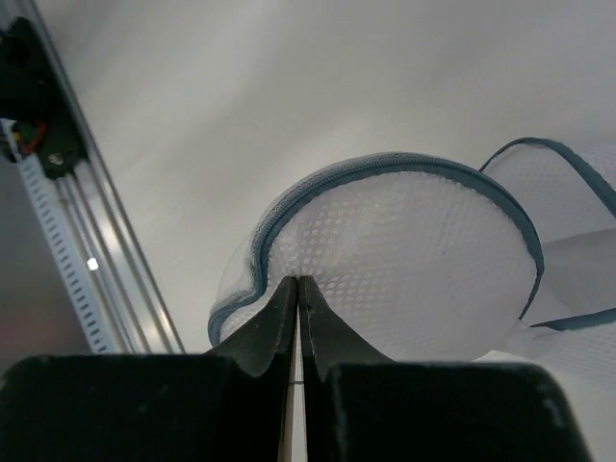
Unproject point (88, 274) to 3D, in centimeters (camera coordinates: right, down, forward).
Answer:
(-25.8, 4.8, 43.9)

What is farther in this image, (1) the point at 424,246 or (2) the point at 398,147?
(2) the point at 398,147

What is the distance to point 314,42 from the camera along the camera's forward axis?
311 millimetres

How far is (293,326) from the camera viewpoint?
9.7cm

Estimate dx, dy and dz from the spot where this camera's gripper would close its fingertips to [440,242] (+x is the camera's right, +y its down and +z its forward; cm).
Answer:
(5.7, -1.7, 0.3)

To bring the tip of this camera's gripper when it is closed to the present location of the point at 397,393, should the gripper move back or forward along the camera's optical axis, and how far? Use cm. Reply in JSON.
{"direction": "back", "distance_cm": 11.7}

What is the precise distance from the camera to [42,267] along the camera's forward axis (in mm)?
467

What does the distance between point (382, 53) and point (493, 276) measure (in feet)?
0.67

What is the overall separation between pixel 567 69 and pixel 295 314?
0.851ft

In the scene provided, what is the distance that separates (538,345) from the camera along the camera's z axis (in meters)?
0.26

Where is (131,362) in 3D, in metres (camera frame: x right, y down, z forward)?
(-0.016, 0.012, 0.034)

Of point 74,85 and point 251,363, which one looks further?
point 74,85

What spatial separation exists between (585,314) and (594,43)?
0.18 m

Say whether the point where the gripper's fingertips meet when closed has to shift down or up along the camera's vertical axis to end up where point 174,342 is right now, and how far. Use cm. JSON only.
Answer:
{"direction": "down", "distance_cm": 9.4}

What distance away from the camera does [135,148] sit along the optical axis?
39.8 centimetres

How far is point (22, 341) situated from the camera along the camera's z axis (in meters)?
0.49

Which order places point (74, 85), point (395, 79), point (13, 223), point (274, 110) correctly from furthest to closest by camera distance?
point (13, 223) → point (74, 85) → point (274, 110) → point (395, 79)

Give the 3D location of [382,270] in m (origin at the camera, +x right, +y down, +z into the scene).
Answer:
(0.030, 0.015, 0.152)

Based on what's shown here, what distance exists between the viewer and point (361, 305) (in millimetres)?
156

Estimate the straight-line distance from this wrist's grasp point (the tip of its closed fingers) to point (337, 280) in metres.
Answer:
0.02

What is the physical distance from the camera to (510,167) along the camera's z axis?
0.26m

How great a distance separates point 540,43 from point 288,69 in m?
0.19

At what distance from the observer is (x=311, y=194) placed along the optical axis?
139 millimetres

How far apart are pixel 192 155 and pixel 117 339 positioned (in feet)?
0.76

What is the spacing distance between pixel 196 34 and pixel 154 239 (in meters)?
0.21

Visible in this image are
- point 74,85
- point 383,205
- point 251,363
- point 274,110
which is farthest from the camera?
point 74,85

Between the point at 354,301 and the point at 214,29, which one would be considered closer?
the point at 354,301
